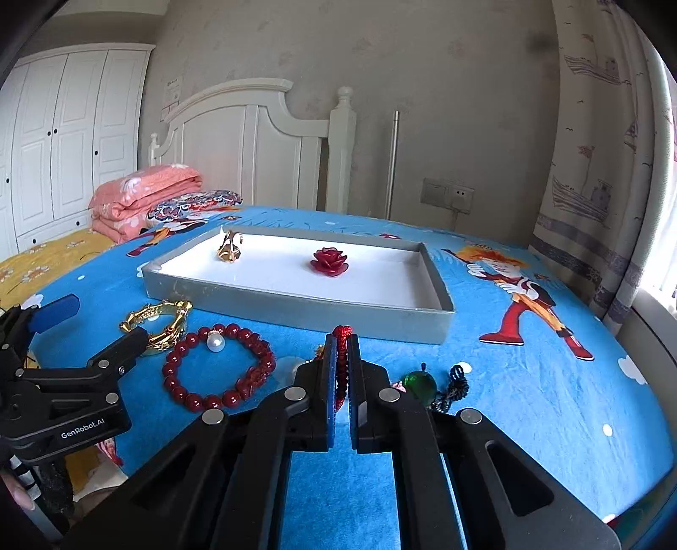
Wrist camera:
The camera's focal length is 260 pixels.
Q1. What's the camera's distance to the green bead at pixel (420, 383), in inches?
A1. about 6.0 in

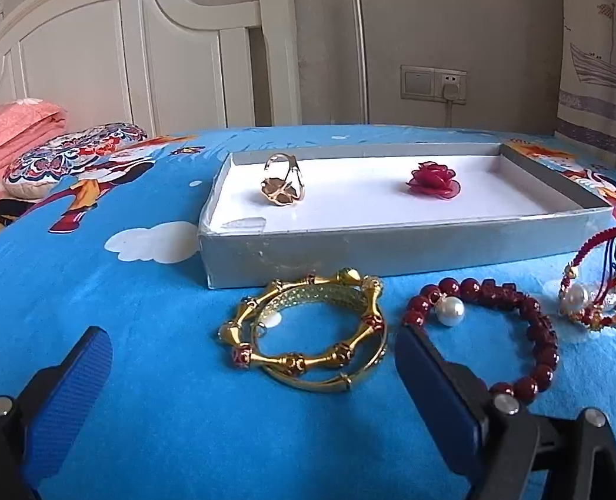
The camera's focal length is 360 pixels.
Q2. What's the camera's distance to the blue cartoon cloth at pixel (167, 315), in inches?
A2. about 6.8 in

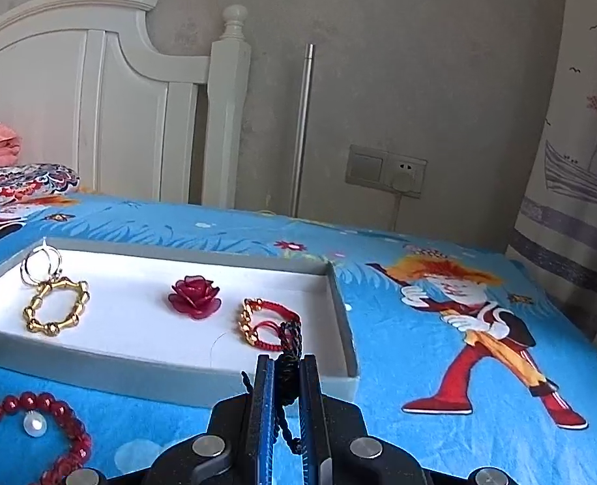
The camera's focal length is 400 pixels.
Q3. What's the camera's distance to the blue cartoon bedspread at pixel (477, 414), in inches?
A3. about 9.3 in

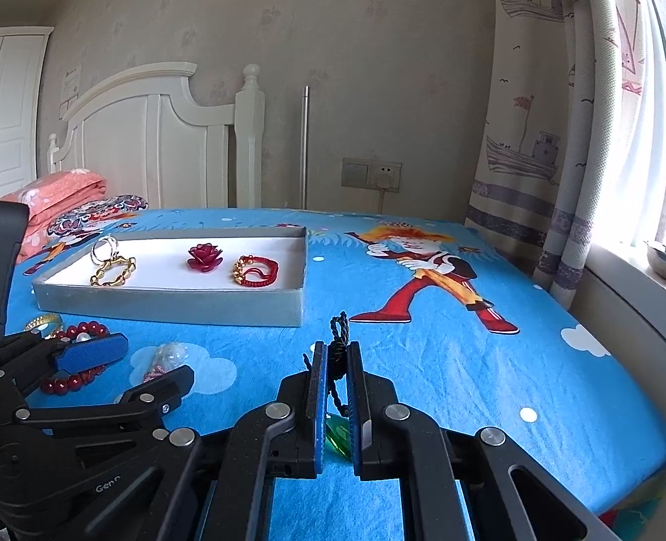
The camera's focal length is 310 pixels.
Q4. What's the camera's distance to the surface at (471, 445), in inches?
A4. about 2.6 in

